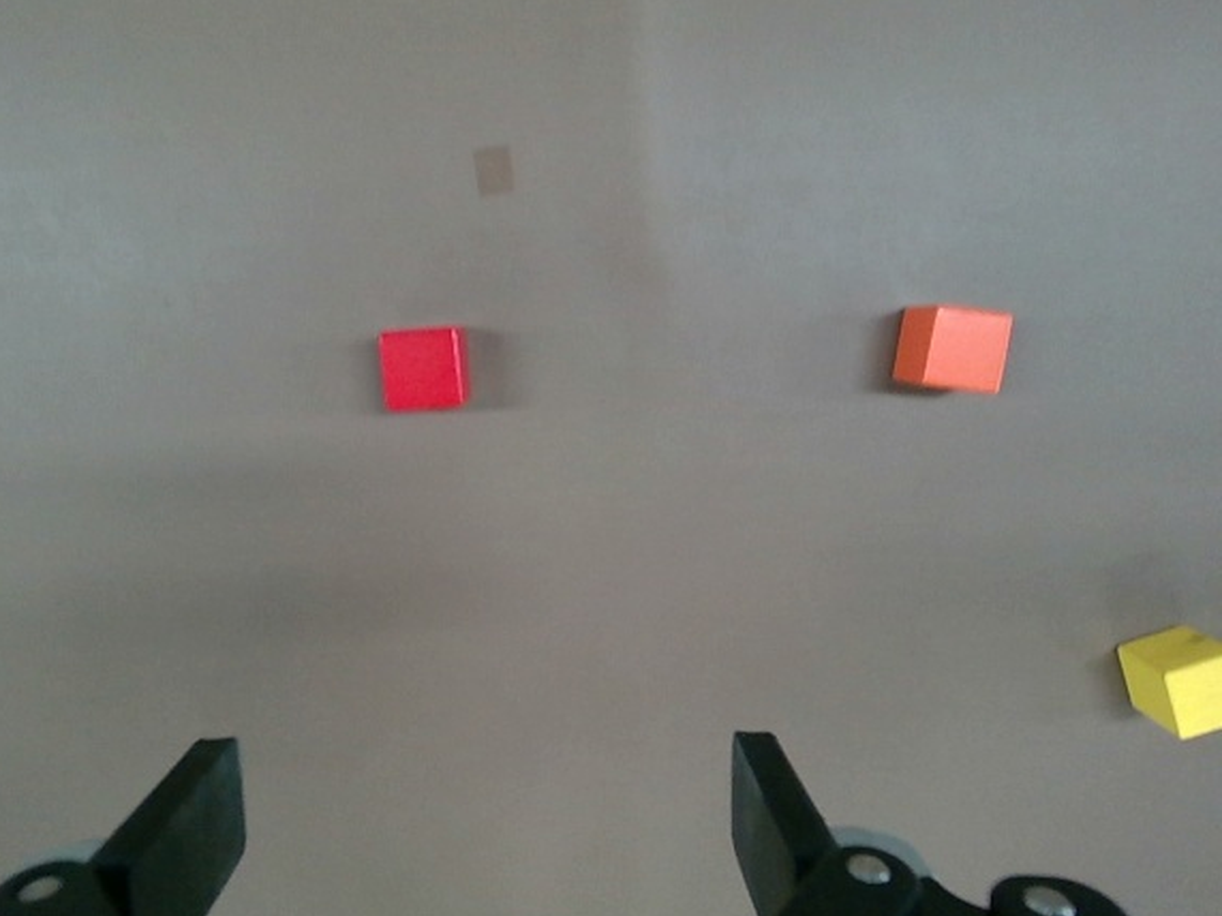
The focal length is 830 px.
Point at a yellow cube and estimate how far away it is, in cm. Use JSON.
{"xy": [1171, 668], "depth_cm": 53.8}
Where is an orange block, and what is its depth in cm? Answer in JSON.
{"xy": [953, 347], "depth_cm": 50.4}
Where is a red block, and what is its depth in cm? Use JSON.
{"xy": [424, 373], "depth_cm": 51.7}
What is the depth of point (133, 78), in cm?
53.1
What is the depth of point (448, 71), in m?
0.529
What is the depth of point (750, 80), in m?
0.529
